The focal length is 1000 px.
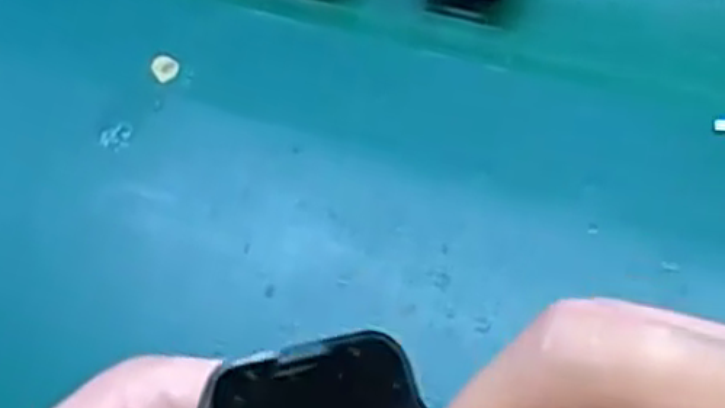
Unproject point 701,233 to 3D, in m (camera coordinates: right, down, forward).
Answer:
(0.120, 0.010, 0.351)

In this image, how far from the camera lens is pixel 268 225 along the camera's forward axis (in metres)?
0.38

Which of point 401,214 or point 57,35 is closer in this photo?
point 401,214

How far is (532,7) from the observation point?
426 mm

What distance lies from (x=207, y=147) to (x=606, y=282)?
163mm

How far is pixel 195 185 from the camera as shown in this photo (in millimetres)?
392

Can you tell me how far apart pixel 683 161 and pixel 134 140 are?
214 millimetres

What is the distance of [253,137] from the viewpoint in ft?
1.29

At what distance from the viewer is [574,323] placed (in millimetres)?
152

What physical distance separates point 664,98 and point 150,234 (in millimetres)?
205

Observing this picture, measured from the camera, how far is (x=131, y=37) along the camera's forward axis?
0.43m

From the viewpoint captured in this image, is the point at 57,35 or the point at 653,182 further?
the point at 57,35

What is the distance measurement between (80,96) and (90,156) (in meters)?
0.03

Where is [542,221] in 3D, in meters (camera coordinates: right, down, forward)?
(0.066, 0.006, 0.362)

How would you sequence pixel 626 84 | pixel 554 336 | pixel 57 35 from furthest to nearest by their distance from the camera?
pixel 57 35 → pixel 626 84 → pixel 554 336

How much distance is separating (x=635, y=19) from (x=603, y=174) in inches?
3.40

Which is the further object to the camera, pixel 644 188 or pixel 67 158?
pixel 67 158

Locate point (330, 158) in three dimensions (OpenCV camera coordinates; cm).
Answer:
(-1.2, -1.7, 38.5)

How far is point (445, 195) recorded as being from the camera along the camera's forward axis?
37.3 cm

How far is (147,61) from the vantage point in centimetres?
42.3

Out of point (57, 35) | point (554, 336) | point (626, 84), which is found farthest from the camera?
point (57, 35)

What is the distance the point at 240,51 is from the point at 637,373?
30.3 cm

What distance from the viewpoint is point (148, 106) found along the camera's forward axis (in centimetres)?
41.2
